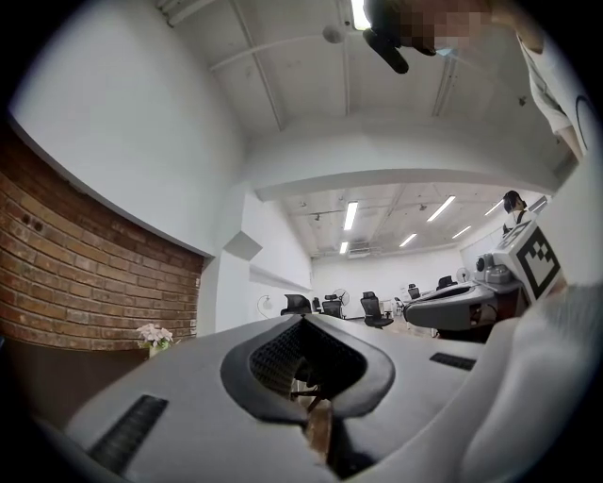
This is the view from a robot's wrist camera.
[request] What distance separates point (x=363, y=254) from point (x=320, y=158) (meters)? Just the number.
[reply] 4.94
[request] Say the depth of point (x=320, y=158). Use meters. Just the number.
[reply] 1.36
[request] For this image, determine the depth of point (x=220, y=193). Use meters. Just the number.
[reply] 1.15
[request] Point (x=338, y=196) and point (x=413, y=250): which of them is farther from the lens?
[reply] point (x=413, y=250)
